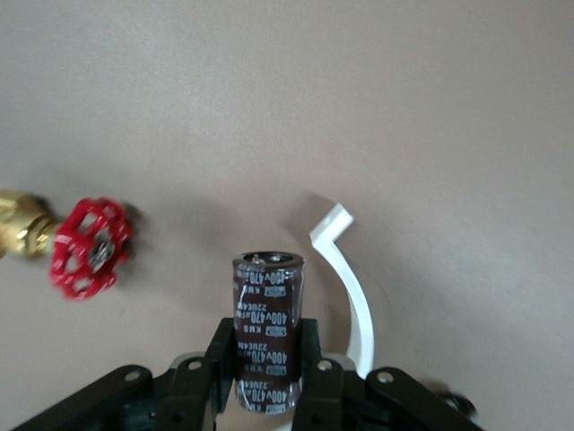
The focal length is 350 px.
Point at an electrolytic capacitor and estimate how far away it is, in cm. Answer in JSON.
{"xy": [267, 277], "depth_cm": 12.8}
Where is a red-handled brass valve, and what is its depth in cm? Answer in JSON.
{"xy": [84, 244], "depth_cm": 15.7}
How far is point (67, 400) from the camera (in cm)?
9.9
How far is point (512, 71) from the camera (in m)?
0.198
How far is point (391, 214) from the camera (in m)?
0.206
